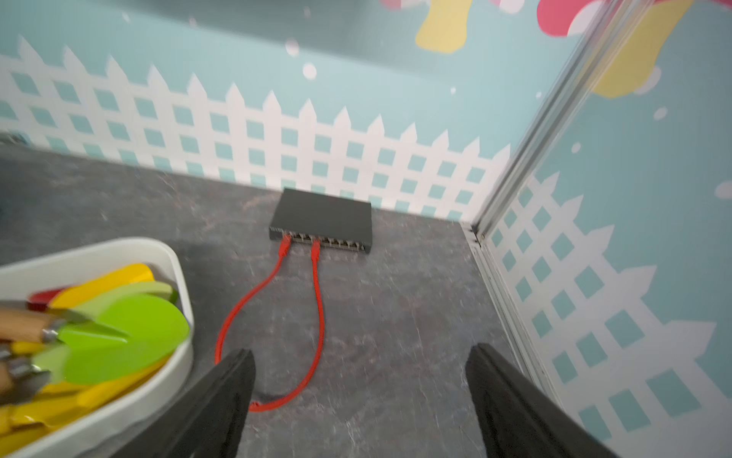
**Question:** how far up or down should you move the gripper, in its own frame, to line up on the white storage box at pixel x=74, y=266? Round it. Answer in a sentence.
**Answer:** The up/down move of the end effector in its own frame that lines it up with the white storage box at pixel x=74, y=266 is 0.07 m down.

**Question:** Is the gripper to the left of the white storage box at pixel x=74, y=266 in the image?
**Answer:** no

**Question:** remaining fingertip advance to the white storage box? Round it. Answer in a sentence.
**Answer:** Along the tool axis, the white storage box sits beyond the tool tip by 0.16 m.

